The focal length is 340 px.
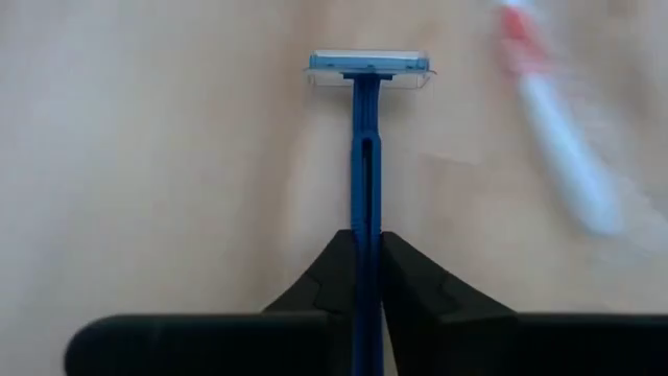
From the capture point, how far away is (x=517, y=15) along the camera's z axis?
14.0 cm

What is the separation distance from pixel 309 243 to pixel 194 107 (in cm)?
6.3

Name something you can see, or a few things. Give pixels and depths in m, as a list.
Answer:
- dark blue razor (365,137): 0.105 m

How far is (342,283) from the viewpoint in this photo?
0.232ft

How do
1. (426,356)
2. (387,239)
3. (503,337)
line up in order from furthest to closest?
(387,239) → (426,356) → (503,337)

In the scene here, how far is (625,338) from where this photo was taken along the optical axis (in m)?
0.04

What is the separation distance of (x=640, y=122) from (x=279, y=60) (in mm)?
143

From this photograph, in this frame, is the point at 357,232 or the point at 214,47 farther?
the point at 214,47

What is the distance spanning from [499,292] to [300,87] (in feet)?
0.33

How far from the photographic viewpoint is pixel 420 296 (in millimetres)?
65

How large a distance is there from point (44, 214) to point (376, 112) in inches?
4.37

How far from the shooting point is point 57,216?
10.6 cm

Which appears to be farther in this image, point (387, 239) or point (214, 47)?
point (214, 47)

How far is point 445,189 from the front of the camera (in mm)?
118

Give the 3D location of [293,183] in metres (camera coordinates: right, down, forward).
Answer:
(-0.015, -0.003, 0.115)

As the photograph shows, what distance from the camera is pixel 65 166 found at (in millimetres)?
110

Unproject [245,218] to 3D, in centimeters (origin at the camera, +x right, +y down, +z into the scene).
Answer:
(-3.0, 0.9, 11.1)

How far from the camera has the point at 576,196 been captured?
12.1 cm
